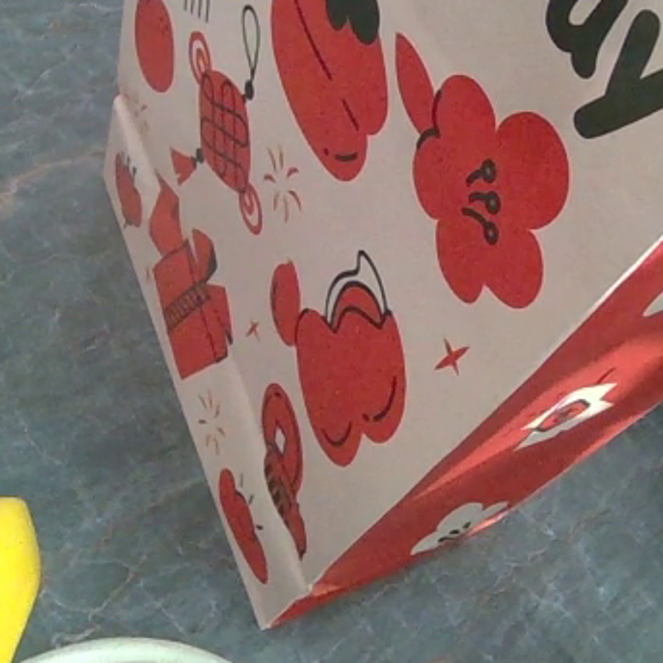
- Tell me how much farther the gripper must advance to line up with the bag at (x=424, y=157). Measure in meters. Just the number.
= 0.064
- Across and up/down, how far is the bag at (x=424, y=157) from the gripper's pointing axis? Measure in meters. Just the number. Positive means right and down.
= (0.003, -0.023)
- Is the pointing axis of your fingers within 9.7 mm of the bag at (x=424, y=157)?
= no
